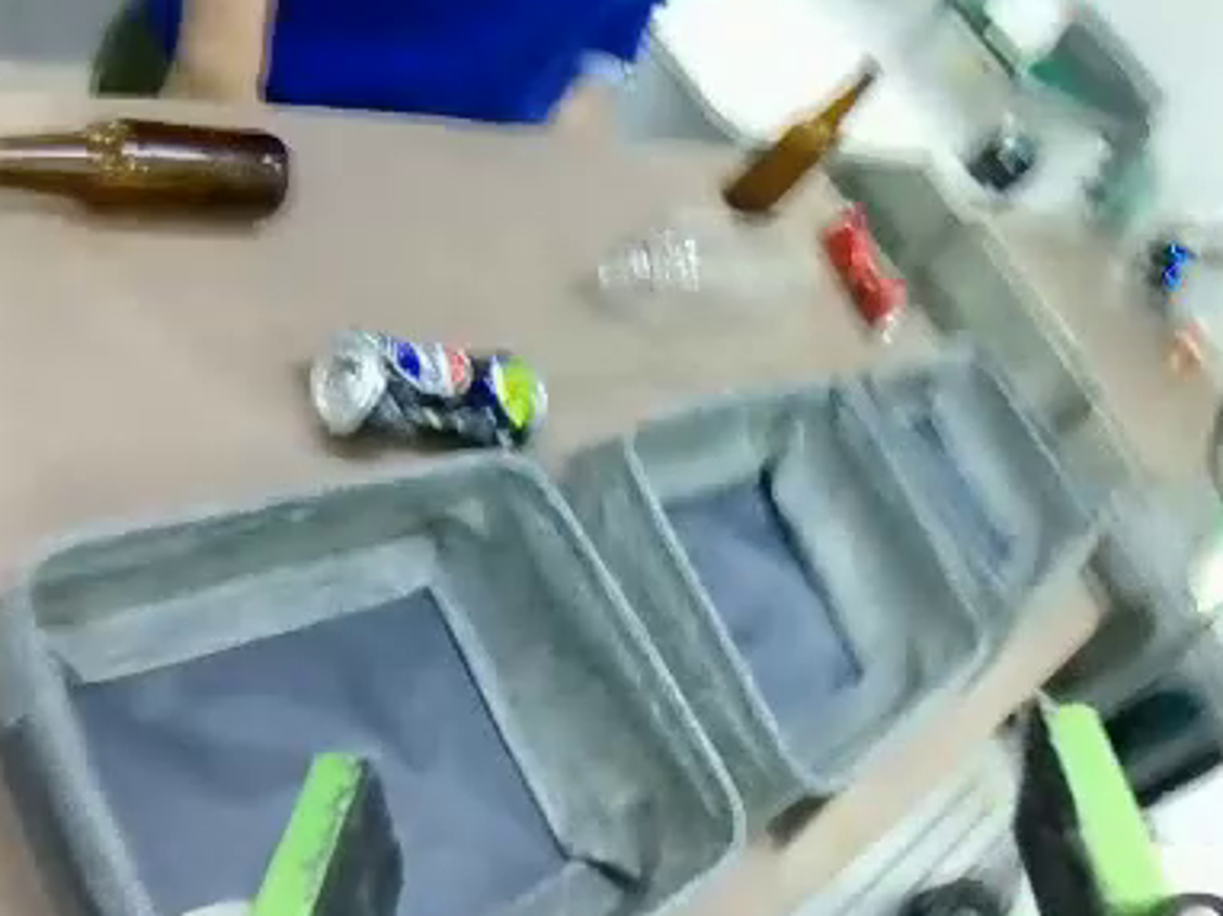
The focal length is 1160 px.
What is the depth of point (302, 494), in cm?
46.8
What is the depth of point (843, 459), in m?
0.80
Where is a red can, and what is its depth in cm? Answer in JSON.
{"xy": [866, 270], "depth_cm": 111.0}
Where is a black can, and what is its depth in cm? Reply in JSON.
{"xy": [424, 392], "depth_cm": 62.2}
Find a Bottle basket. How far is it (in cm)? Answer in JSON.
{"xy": [369, 722], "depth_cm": 52.1}
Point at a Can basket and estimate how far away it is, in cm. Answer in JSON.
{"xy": [952, 472], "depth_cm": 103.9}
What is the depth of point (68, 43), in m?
2.03
